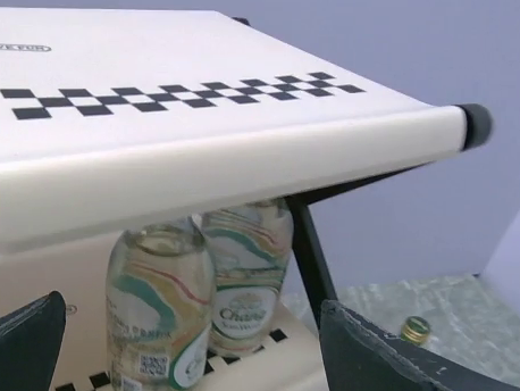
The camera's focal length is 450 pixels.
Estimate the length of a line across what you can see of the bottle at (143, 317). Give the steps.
Actual span ~ 6.0 cm
Edges: (107, 317), (210, 317)
Apparent span = 210 - 107 = 103 px
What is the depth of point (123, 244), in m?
0.244
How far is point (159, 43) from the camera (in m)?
0.280
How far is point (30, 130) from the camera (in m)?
0.155
